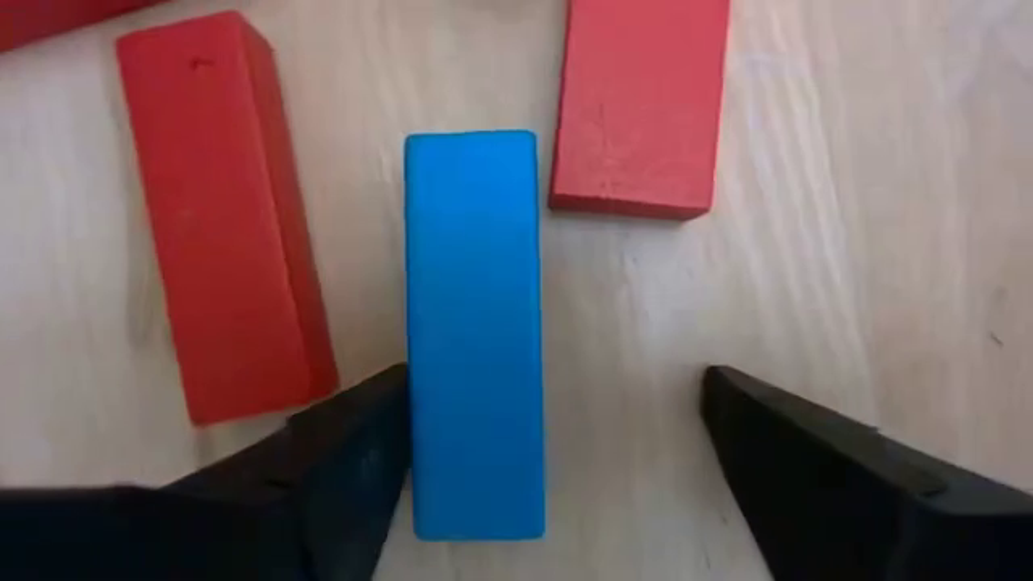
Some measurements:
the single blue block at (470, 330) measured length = 2.5 inches.
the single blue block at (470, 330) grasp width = 0.8 inches.
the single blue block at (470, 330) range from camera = 3.1 inches.
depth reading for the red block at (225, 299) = 3.4 inches.
